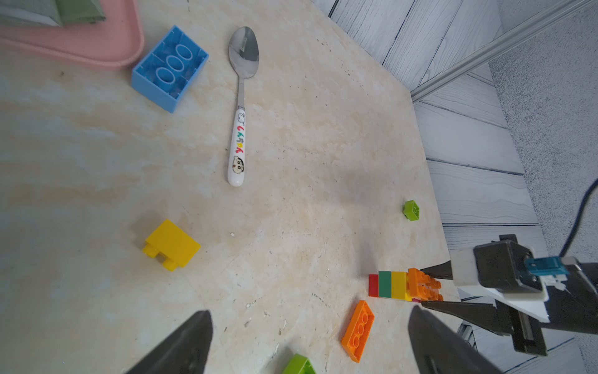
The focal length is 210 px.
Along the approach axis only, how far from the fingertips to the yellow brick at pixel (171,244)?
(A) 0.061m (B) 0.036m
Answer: A
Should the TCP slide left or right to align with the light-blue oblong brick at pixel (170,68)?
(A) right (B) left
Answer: B
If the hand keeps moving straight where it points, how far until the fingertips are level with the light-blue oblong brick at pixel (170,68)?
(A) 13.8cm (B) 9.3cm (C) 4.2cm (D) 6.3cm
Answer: A
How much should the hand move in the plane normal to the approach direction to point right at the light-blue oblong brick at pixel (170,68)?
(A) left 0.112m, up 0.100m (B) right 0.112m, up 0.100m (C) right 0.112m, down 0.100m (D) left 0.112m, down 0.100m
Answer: A
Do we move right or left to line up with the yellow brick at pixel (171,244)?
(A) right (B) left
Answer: B
